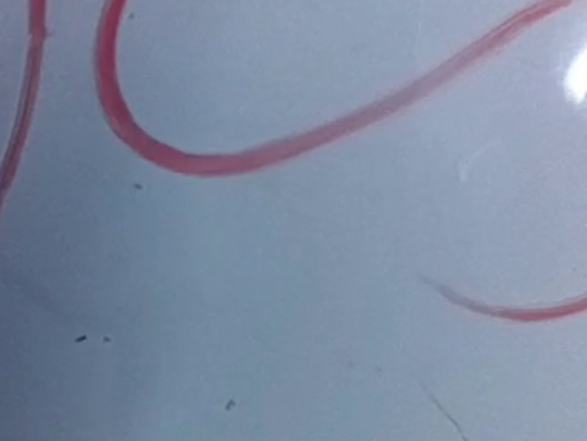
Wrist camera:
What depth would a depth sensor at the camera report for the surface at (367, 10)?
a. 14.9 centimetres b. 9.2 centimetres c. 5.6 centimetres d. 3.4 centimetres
b

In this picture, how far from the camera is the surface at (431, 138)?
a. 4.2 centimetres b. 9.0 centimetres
b

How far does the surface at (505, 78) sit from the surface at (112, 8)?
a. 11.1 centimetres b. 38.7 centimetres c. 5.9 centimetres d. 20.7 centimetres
c

